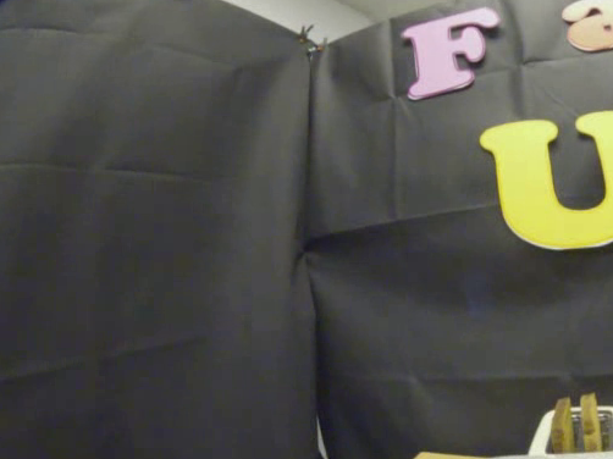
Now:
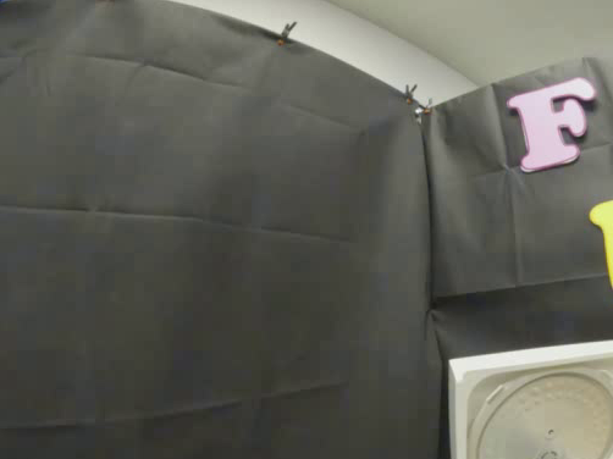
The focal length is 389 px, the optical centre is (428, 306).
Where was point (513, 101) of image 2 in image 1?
[408, 32]
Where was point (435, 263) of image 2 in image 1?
[309, 201]
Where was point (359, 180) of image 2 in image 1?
[227, 115]
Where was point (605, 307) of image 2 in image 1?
[496, 243]
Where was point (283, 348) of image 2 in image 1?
[127, 300]
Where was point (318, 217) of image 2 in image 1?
[173, 155]
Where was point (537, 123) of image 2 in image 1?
[431, 51]
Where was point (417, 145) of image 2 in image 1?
[302, 82]
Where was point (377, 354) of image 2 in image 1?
[239, 305]
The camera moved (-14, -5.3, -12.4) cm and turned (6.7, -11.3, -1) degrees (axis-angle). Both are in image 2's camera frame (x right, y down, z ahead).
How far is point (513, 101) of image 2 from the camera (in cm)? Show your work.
In image 1: (408, 32)
Lens distortion: too large to triangulate
Estimated depth ≈ 113.8 cm
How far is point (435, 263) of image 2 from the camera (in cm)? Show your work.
In image 1: (309, 201)
Lens distortion: too large to triangulate
Estimated depth ≈ 126.5 cm
